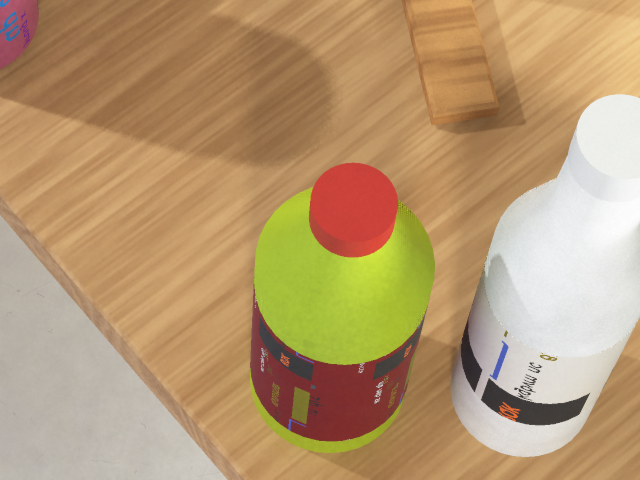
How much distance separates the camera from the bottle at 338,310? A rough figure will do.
Around 28 in.
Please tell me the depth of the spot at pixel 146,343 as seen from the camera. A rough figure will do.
Around 33 in.
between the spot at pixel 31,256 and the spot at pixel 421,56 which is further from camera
The spot at pixel 31,256 is deeper.
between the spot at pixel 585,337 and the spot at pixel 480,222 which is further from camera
My answer is the spot at pixel 480,222.
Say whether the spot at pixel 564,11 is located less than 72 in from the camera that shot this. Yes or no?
yes
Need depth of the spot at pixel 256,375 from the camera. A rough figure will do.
I'd estimate 31 in.
